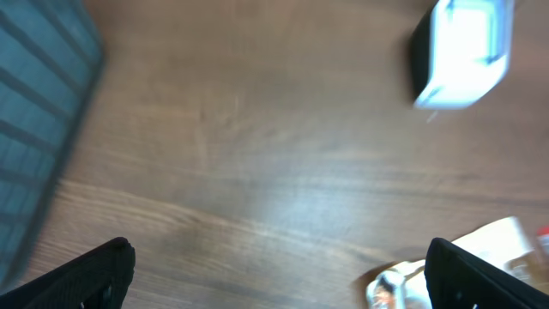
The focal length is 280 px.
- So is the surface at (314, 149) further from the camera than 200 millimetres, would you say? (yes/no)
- Yes
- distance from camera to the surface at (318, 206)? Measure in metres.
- 0.333 metres
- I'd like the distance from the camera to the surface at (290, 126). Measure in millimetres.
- 356 millimetres
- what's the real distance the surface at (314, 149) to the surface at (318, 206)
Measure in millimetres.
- 70 millimetres
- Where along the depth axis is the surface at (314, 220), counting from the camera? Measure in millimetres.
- 329 millimetres
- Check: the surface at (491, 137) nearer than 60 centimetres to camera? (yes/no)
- Yes
